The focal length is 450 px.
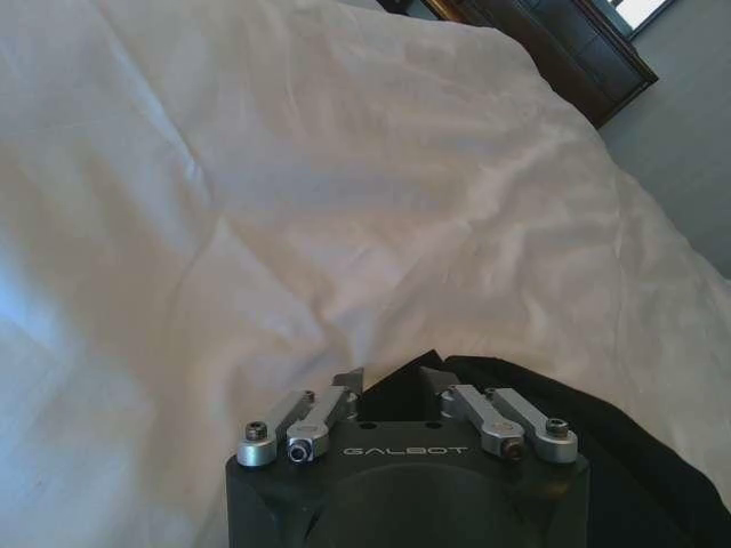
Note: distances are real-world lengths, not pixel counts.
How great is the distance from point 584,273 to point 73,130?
47.7 centimetres

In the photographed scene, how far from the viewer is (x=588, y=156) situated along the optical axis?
3.026 ft

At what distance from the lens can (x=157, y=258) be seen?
7.12 inches

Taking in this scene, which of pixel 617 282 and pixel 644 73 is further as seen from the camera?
pixel 644 73

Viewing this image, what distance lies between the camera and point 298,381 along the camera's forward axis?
0.197m

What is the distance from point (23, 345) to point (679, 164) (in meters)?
3.551

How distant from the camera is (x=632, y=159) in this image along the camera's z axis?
2.979 meters

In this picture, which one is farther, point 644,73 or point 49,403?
point 644,73

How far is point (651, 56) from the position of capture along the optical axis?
270.7cm

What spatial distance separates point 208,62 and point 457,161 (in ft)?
0.955

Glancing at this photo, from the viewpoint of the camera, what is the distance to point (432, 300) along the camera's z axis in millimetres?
286

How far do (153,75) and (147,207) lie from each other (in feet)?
0.221

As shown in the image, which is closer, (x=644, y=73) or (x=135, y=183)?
(x=135, y=183)

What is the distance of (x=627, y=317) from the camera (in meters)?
0.494

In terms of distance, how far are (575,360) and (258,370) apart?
0.271 meters

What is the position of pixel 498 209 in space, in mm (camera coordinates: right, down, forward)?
(130, -71, 448)

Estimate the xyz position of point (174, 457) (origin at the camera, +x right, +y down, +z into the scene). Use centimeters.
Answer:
(-6.4, 5.8, 14.7)

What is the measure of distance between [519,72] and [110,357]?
46.77 inches

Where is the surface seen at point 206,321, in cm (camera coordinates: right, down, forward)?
(-6.6, 1.6, 18.4)

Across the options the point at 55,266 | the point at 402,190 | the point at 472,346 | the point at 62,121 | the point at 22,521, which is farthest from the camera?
the point at 402,190

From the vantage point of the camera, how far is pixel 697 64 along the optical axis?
2642 mm

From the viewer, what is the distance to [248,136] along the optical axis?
9.42 inches

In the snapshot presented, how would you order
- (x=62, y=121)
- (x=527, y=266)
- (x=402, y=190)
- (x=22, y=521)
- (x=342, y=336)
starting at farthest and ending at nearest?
(x=527, y=266) > (x=402, y=190) > (x=342, y=336) > (x=62, y=121) > (x=22, y=521)
